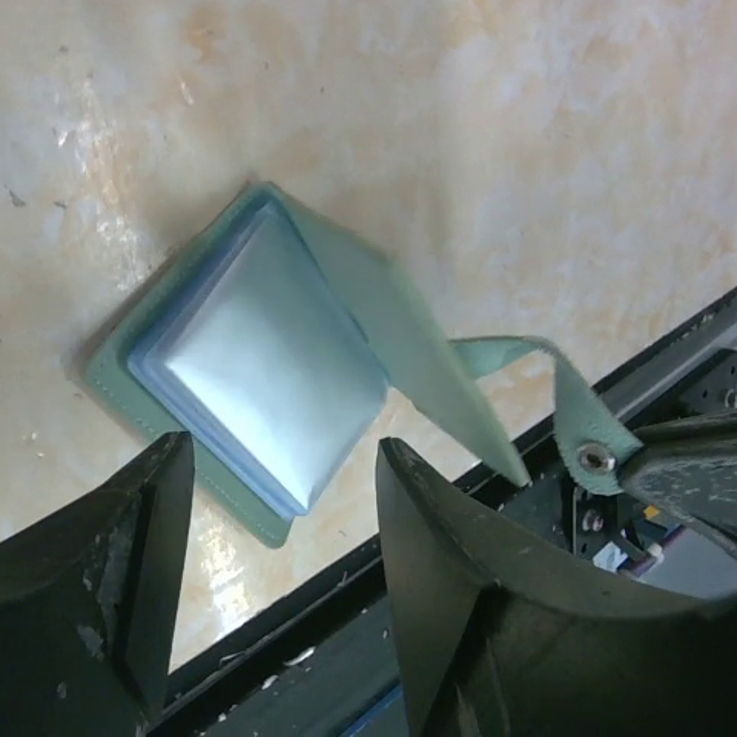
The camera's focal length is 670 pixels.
Query: L/R offset to the pale blue inner pocket located at column 271, row 361 from the tips? In cm, please.
Result: left 0.3 cm
Query: Would the hand remain short of the pale blue inner pocket located at column 271, row 361 following a 9 cm forward move along its axis?
Result: no
